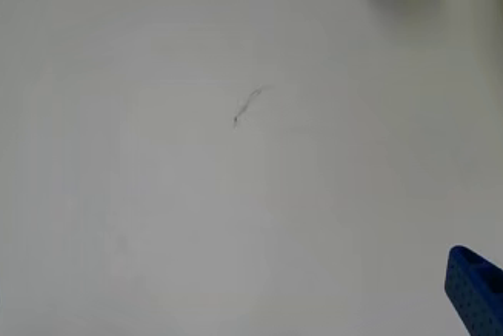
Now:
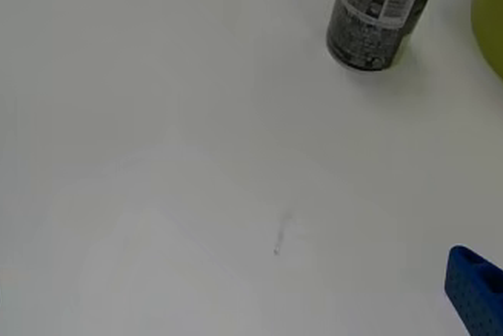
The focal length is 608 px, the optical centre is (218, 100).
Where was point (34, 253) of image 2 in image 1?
[26, 49]
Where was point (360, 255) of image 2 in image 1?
[307, 147]
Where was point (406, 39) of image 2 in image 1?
out of view
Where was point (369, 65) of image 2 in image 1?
out of view
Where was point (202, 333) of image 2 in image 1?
[143, 162]
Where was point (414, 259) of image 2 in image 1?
[354, 168]
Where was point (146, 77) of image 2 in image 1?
out of view
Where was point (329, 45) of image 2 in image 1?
out of view
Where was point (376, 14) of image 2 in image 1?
out of view
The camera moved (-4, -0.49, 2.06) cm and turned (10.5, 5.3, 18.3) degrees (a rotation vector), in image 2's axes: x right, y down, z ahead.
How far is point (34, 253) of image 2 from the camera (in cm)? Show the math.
Match in image 1: (26, 49)
Lens distortion: small
Corrected for the turn = (26, 49) rotated by (-10.5, -5.3, -18.3) degrees = (-28, 234)
Parallax in x = -28 − 34 = -62 px
Pixels from centre = -28 − 218 = -246 px
Depth = (focal length × move right − pixels from centre × move ahead) ÷ parallax = (608 × (-4) − (-246) × 2.06) ÷ (-62) = (-2432 − (-506.76)) ÷ (-62) = -1925.24 ÷ (-62) = 31.1 cm
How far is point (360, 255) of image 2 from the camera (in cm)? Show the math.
Match in image 1: (307, 147)
Lens distortion: small
Corrected for the turn = (307, 147) rotated by (-10.5, -5.3, -18.3) degrees = (281, 237)
Parallax in x = 281 − 360 = -79 px
Pixels from centre = 281 − 218 = 63 px
Depth = (focal length × move right − pixels from centre × move ahead) ÷ parallax = (608 × (-4) − 63 × 2.06) ÷ (-79) = (-2432 − 129.78) ÷ (-79) = -2561.78 ÷ (-79) = 32.4 cm
